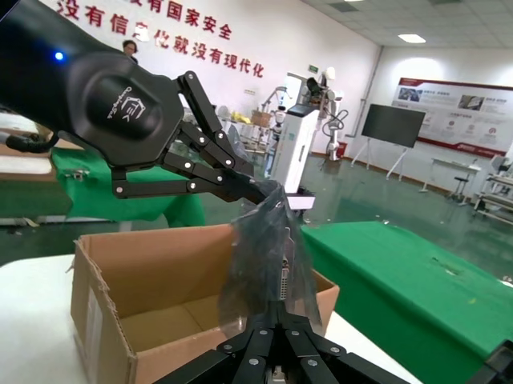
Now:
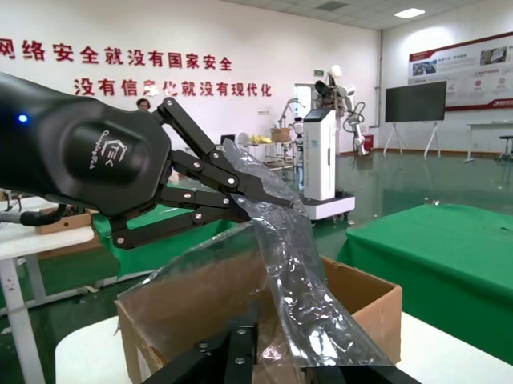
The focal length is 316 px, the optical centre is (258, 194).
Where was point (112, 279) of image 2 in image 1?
[57, 218]
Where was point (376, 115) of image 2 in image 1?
[354, 126]
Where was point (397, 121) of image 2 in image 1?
[372, 137]
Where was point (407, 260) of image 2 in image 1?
[347, 266]
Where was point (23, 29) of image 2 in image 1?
out of view
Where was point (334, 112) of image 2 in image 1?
[318, 112]
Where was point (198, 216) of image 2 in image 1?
[192, 185]
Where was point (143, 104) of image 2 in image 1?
[129, 46]
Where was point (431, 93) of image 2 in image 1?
[409, 120]
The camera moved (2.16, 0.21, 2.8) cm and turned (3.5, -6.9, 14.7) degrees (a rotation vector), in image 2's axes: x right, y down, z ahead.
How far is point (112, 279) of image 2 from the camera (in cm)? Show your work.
Match in image 1: (57, 218)
Lens distortion: small
Without the rotation = (57, 218) rotated by (-3.5, 6.9, -14.7) degrees = (119, 278)
Parallax in x = 119 − 112 = 7 px, too small to triangulate
Depth ≈ 229.9 cm
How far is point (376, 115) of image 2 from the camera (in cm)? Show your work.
Match in image 1: (354, 126)
Lens distortion: small
Without the rotation = (354, 126) rotated by (-3.5, 6.9, -14.7) degrees = (376, 116)
Parallax in y = 116 − 115 = 1 px, too small to triangulate
Depth ≈ 791.7 cm
